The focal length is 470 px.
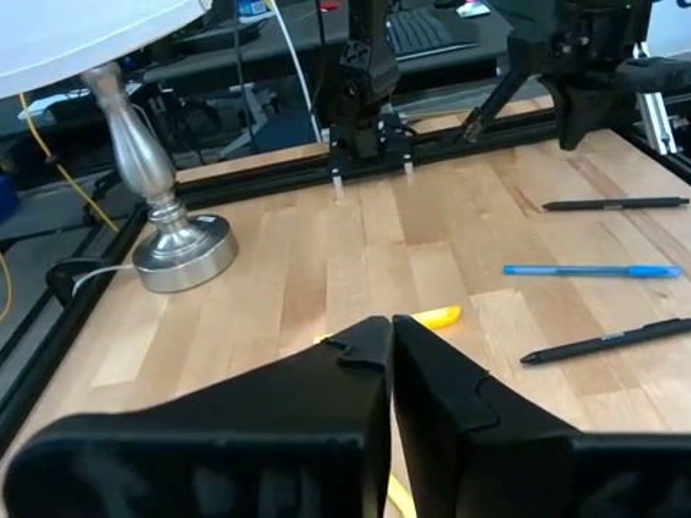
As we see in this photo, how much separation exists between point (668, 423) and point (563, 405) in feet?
0.21

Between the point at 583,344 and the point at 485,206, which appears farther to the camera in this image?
the point at 485,206

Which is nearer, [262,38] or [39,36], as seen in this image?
[39,36]

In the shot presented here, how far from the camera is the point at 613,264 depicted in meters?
0.45

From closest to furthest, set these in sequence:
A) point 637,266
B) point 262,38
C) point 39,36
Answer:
point 39,36 → point 637,266 → point 262,38

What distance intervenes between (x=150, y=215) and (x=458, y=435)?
1.833 ft

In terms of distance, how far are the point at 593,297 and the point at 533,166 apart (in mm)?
276

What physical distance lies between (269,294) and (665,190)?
46.4cm

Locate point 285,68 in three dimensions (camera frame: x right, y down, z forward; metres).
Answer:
(-0.126, -0.402, 0.984)

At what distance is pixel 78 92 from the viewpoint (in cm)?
190.6

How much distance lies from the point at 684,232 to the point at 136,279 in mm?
626

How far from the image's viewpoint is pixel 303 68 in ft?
3.16

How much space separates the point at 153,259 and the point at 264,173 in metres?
0.26

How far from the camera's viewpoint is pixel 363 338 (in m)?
0.09

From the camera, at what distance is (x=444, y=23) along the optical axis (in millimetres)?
1123

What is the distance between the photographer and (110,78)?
47.0 centimetres

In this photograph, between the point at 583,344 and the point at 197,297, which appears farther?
the point at 197,297

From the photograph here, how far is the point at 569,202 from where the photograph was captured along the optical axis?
1.763 feet

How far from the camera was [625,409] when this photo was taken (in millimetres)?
323

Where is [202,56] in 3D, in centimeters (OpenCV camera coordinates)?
(-32.1, -45.2, 104.2)

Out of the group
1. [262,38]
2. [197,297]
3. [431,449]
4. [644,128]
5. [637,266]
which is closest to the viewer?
[431,449]

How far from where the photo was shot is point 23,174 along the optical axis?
3.49m

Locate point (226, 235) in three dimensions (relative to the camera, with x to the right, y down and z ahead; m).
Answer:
(-0.149, -0.030, 0.586)
